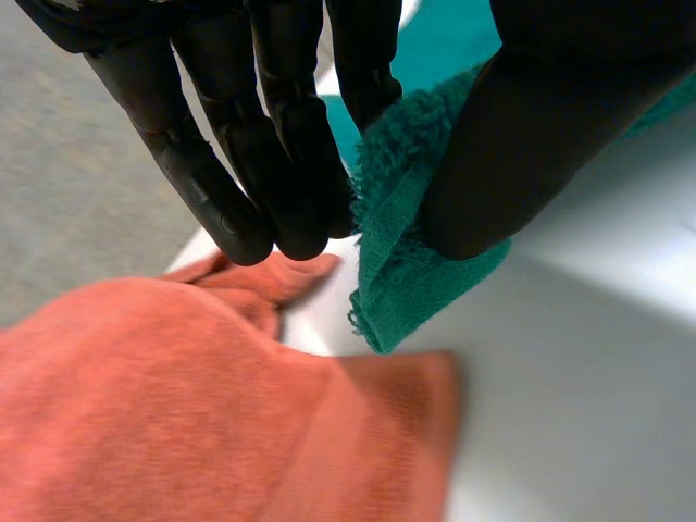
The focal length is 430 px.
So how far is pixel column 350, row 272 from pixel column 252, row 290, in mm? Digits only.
59
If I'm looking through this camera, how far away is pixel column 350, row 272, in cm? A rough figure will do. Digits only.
24
